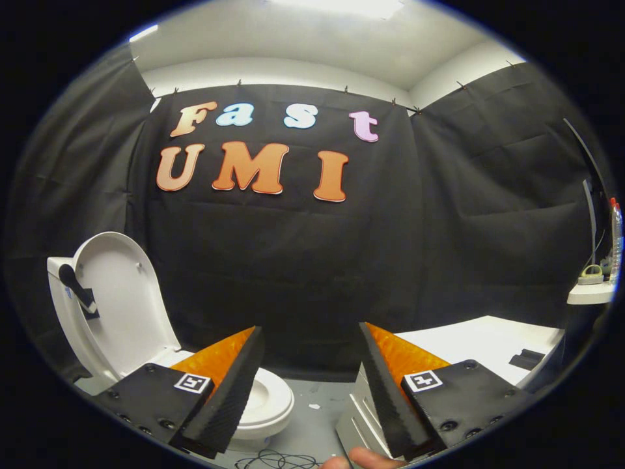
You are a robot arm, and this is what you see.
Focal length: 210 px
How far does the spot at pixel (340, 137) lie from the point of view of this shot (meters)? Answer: 1.120 meters
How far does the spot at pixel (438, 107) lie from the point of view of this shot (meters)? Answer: 1.014 meters
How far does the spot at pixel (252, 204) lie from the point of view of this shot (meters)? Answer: 1.045 meters
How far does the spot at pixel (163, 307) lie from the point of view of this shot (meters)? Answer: 0.536 meters
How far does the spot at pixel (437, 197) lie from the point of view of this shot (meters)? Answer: 1.063 meters
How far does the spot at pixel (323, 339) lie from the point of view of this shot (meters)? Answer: 1.003 meters
